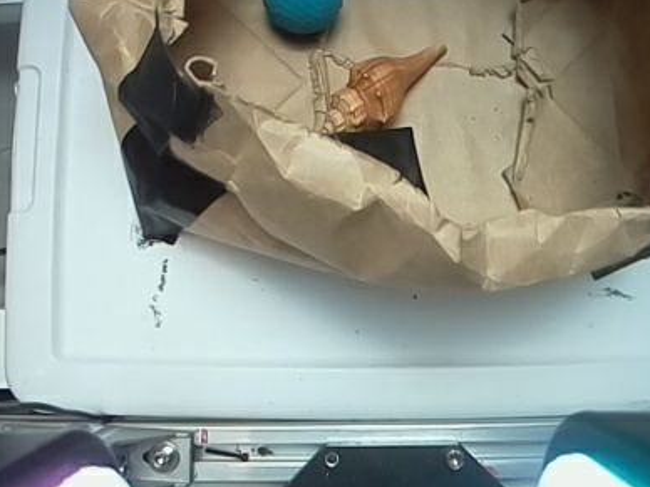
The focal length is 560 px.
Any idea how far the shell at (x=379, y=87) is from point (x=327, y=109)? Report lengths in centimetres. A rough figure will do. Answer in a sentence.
The 3D distance between the shell at (x=379, y=87) and point (x=327, y=109) comes to 3 cm.
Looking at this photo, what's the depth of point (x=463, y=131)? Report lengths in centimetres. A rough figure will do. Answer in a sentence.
Point (x=463, y=131) appears at a camera distance of 32 cm.
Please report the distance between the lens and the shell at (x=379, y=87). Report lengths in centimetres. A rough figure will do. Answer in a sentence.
The distance between the lens and the shell at (x=379, y=87) is 31 cm.
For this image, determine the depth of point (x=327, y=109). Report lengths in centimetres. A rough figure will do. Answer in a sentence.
Seen from the camera, point (x=327, y=109) lies at a depth of 32 cm.
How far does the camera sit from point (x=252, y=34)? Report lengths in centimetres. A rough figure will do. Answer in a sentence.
Looking through the camera, point (x=252, y=34) is about 33 cm away.
